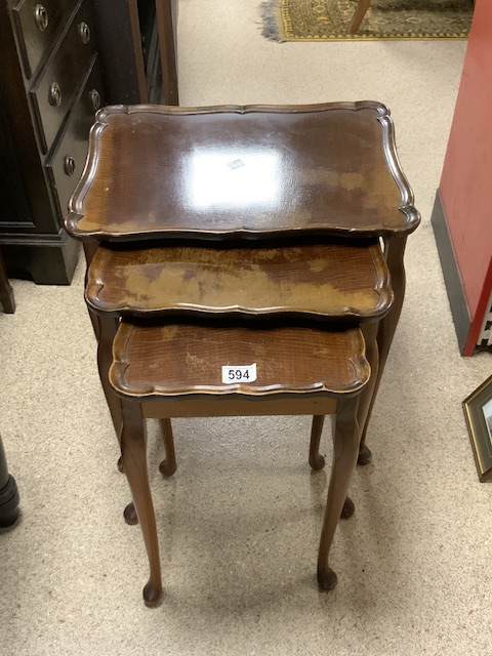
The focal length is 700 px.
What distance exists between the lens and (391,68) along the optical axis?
3.02 m

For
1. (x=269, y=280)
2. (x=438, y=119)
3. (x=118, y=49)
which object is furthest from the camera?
(x=438, y=119)

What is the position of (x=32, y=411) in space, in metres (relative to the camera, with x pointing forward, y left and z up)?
(1.63, 0.50, -0.19)

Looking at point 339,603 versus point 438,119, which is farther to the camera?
point 438,119

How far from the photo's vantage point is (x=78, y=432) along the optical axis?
62.6 inches

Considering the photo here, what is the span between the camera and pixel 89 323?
1.86 metres

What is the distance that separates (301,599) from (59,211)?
1.16 m

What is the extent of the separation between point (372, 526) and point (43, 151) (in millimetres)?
1180

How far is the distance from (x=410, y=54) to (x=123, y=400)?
267 cm

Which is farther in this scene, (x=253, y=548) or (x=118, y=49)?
(x=118, y=49)

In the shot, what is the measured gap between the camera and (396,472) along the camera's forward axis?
4.96 ft

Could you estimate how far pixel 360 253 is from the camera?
1.12 metres

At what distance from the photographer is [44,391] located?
66.1 inches

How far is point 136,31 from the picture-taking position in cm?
219

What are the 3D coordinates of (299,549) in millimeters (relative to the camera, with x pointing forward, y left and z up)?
(1367, -105, -432)

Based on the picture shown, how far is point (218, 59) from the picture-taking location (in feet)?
10.2

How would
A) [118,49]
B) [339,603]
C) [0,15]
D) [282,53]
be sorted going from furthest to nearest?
[282,53] → [118,49] → [0,15] → [339,603]

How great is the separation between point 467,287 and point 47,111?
1147 mm

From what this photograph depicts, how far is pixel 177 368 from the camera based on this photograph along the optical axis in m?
0.99

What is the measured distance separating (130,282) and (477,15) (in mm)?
1299

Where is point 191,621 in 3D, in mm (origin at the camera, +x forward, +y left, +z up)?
(1267, 99, -530)

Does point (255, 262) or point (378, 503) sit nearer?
point (255, 262)

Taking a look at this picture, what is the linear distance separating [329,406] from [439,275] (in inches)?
44.2
